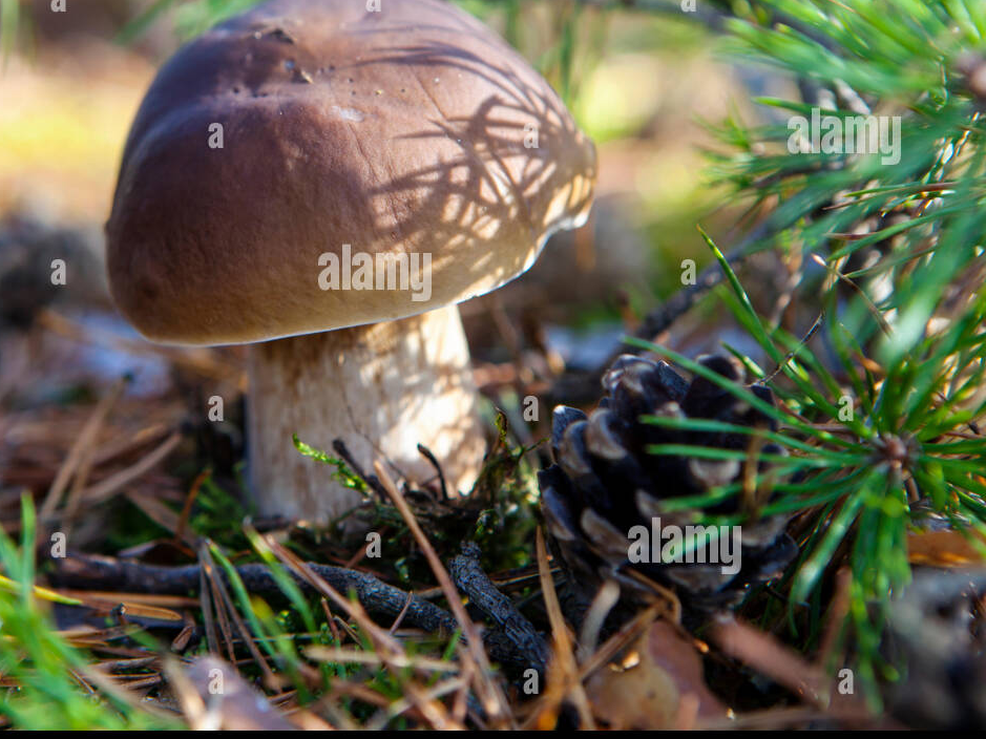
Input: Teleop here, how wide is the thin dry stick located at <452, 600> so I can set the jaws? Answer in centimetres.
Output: 0.2 cm
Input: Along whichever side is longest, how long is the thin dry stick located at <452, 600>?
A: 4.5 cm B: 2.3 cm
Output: A
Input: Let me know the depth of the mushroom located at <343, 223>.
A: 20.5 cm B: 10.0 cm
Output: A
